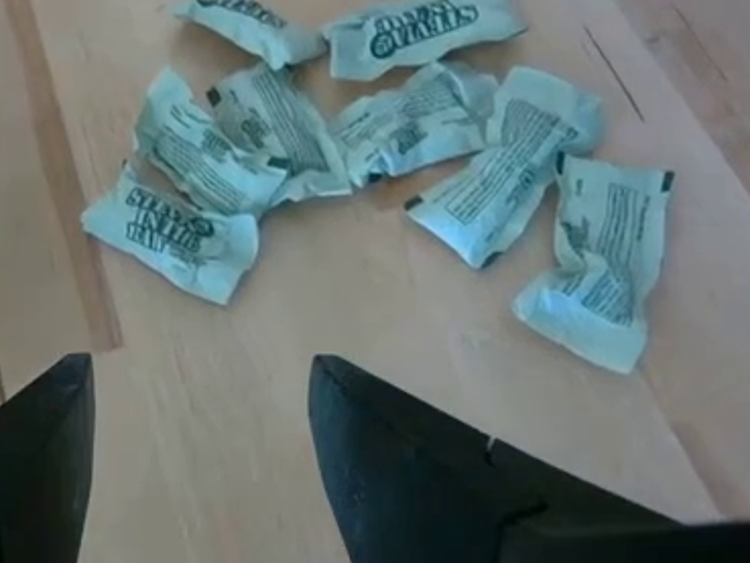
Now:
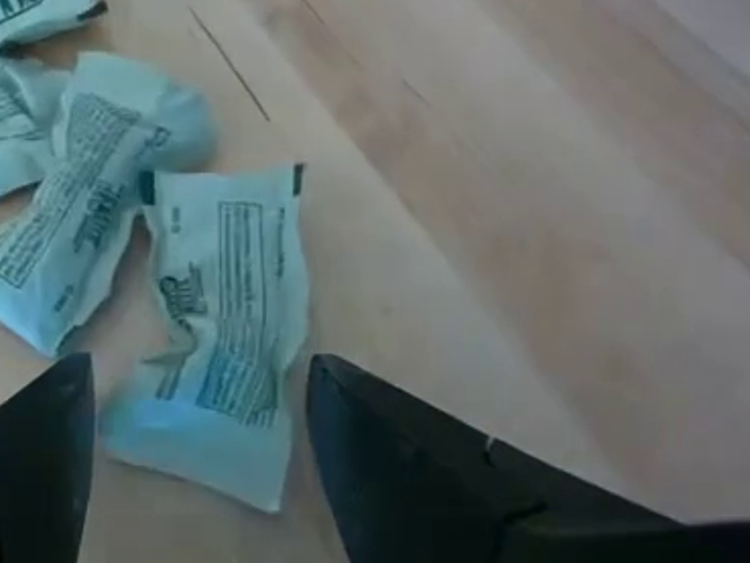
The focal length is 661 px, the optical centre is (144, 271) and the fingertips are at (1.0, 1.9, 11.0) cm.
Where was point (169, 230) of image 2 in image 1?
[573, 193]
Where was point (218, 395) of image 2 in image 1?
[595, 301]
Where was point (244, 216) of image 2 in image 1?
[626, 196]
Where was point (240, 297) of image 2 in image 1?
[613, 246]
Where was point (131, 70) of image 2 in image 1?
[553, 85]
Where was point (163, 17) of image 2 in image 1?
[561, 32]
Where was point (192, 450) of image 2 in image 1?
[572, 330]
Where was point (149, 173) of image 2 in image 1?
[560, 155]
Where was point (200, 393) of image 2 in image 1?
[585, 297]
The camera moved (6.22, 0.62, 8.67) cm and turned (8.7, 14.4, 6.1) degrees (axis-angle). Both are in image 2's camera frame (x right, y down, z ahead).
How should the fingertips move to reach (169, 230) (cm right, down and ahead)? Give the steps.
Same point in image 1: (573, 193)
Lens distortion: small
Without the rotation = (573, 193) rotated by (-8.7, -14.4, -6.1) degrees = (359, 266)
Shift in x = 359 - 169 = 190 px
Pixels from centre = 359 - 144 = 215 px
Depth = (focal length * move right - pixels from centre * move ahead) / shift = (661 * 6.22 - 215 * 8.67) / 190 = (4111.42 - 1864.05) / 190 = 2247.37 / 190 = 11.8 cm
Right of the camera = (x - centre x) * depth / focal length = (169 - 144) * 11.8 / 661 = 0.4 cm
Down from the camera = (y - centre y) * depth / focal length = (230 - 271) * 11.8 / 661 = -0.7 cm
From the fingertips = (right, down, depth) - fingertips = (0.4, -0.7, 11.8) - (1.0, 1.9, 11.0) = (-0.6, -2.6, 0.8) cm
Between the fingers? no
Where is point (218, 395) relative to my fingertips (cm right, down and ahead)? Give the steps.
Same point in image 1: (595, 301)
Lens distortion: small
Without the rotation = (595, 301) rotated by (-8.7, -14.4, -6.1) degrees = (393, 358)
Shift in x = 393 - 218 = 175 px
Pixels from centre = 393 - 144 = 249 px
Depth = (focal length * move right - pixels from centre * move ahead) / shift = (661 * 6.22 - 249 * 8.67) / 175 = (4111.42 - 2158.83) / 175 = 1952.59 / 175 = 11.2 cm
Right of the camera = (x - centre x) * depth / focal length = (218 - 144) * 11.2 / 661 = 1.3 cm
Down from the camera = (y - centre y) * depth / focal length = (395 - 271) * 11.2 / 661 = 2.1 cm
From the fingertips = (right, down, depth) - fingertips = (1.3, 2.1, 11.2) - (1.0, 1.9, 11.0) = (0.3, 0.2, 0.2) cm
Between the fingers? yes
